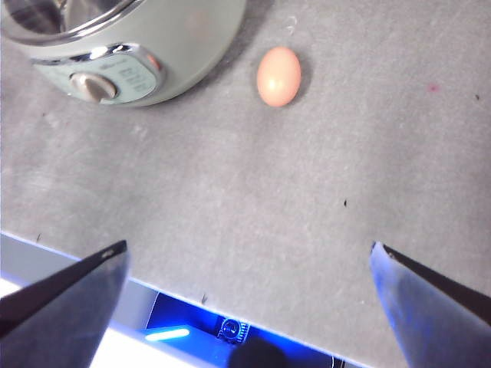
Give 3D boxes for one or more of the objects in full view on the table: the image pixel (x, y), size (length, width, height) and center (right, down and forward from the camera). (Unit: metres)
- brown egg: [278, 79]; [0.055, 0.040, 0.036]; [0.035, -0.103, 0.345] m

